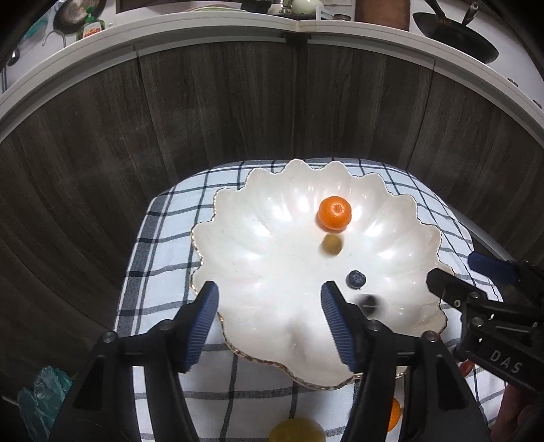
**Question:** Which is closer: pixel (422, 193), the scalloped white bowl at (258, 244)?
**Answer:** The scalloped white bowl at (258, 244) is nearer the lens.

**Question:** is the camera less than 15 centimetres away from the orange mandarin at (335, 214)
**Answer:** no

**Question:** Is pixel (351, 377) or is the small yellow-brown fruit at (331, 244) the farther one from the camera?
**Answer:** The small yellow-brown fruit at (331, 244).

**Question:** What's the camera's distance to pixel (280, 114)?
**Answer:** Pixel (280, 114) sits about 56.2 centimetres away.

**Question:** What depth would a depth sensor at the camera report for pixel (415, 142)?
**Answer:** About 38.8 centimetres.

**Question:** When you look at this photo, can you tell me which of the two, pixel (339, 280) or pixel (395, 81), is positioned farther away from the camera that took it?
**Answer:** Pixel (395, 81) is farther.

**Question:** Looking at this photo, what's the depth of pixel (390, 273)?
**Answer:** 23.0 centimetres or so.

